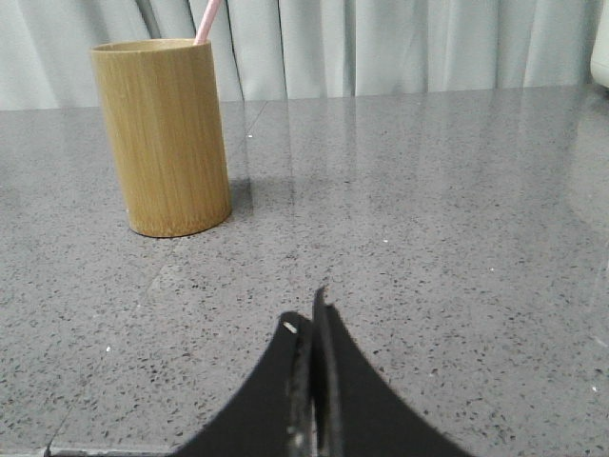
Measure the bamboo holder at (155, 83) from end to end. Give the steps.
Physical size ≈ 15.0 cm
Opposite edges: (150, 39), (174, 235)
Size in pixels = √((174 − 150)² + (235 − 39)²) = 197 px
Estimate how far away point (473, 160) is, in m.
0.453
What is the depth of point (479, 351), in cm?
22.1
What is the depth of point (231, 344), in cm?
23.6
